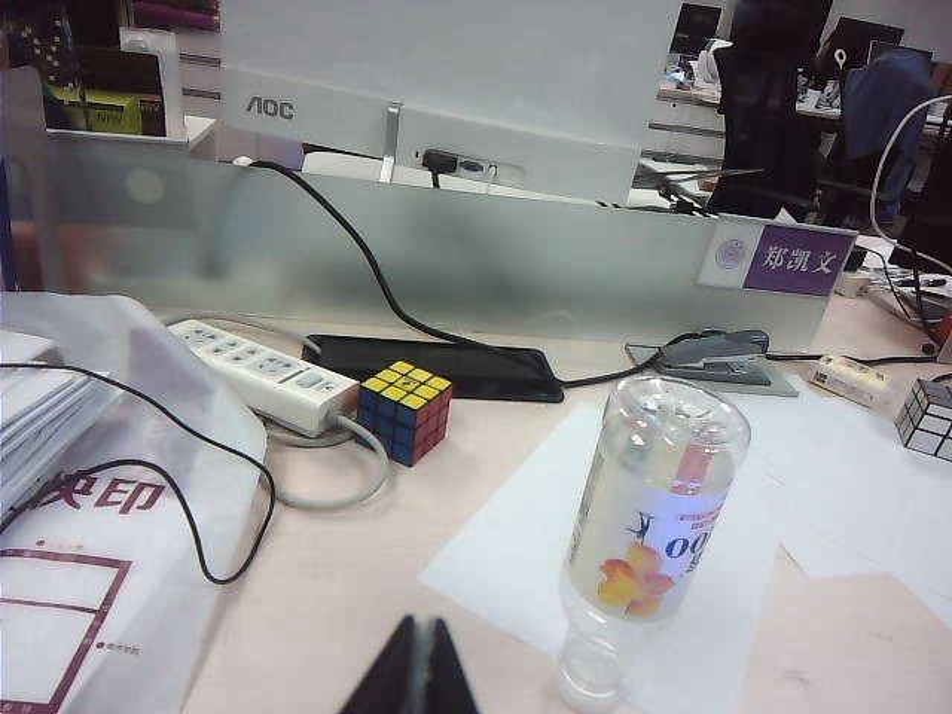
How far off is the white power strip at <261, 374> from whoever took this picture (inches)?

22.2 inches

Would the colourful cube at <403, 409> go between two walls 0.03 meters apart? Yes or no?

no

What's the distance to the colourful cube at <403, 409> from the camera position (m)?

0.533 meters

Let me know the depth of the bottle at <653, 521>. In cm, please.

30.4 centimeters

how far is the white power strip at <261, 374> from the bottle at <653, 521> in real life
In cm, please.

37.6 centimeters

